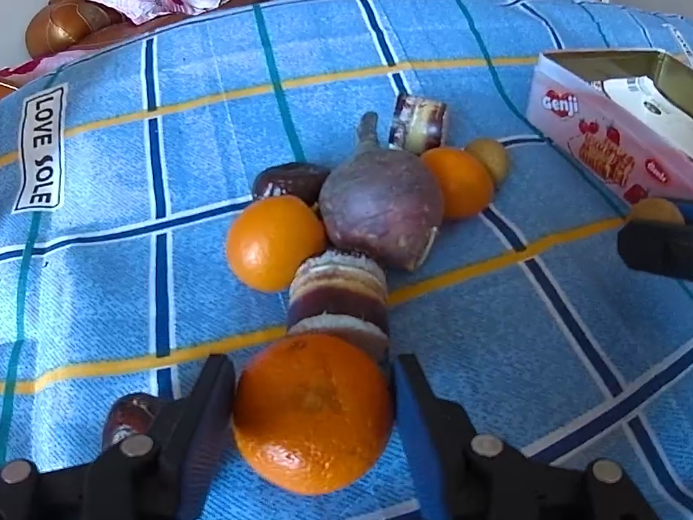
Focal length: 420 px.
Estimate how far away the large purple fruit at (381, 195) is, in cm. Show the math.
True span ~ 4.5 cm
Endpoints: (334, 168), (439, 229)
Span in the image = sqrt((439 - 334)**2 + (229 - 168)**2) = 121 px
Distance from the camera = focal length * true span / span in the image = 420 * 4.5 / 121 = 15.6 cm
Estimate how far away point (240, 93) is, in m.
0.241
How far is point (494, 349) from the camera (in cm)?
14.0
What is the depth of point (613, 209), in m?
0.183
